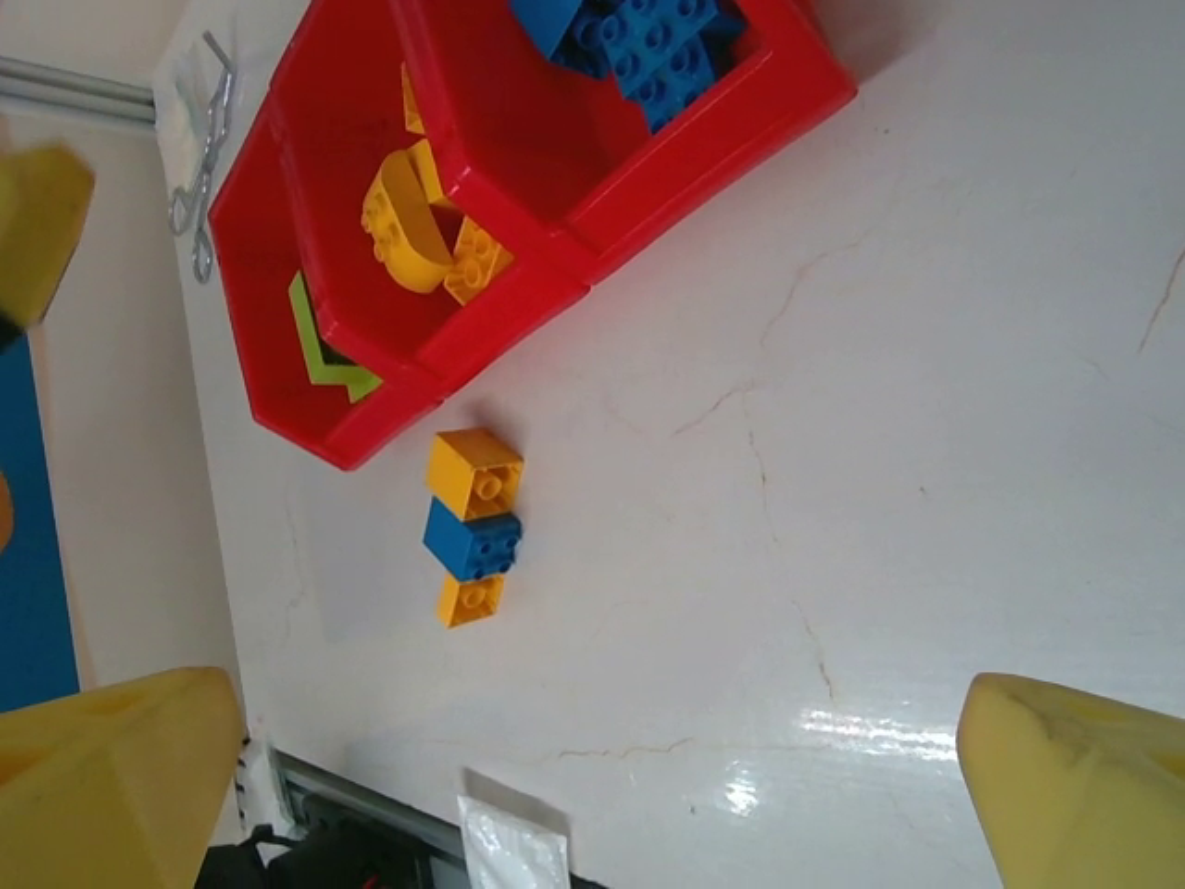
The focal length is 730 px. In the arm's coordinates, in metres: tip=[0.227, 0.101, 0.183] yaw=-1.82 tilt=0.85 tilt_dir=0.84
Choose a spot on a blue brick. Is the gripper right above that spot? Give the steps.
Blue brick: at (474, 550)
Going straight down, the gripper lands at: (1010, 512)
Gap right in the image ≈ -0.233 m
Gap up in the image ≈ -0.050 m
Image right, in the arm's axes = (cos(yaw), sin(yaw)) = (cos(-1.82), sin(-1.82)) = (-0.247, -0.969)
Image up, in the arm's axes = (-sin(yaw), cos(yaw)) = (0.969, -0.247)
Move = gap right * image right + gap up * image up = -0.233 * (-0.247, -0.969) + (-0.050) * (0.969, -0.247) = (0.009, 0.238) m
Goal = tip + move = (0.227, 0.101) + (0.009, 0.238) = (0.236, 0.339) m
Length of the move = sqrt(0.009^2 + 0.238^2) = 0.238 m
Lined up (within 0.02 m)? 0.238 >= 0.02, so no
